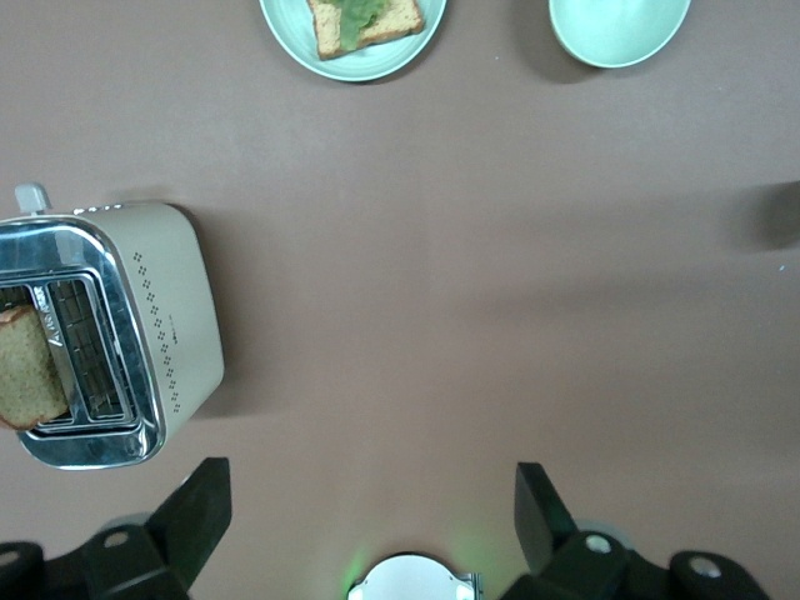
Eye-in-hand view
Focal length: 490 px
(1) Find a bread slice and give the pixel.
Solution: [26, 370]
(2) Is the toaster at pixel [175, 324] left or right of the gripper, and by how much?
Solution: 22.9 centimetres to the left.
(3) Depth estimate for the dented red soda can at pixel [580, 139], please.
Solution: I don't see any dented red soda can in this image.
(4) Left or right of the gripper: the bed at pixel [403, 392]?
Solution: There isn't a bed in this view.
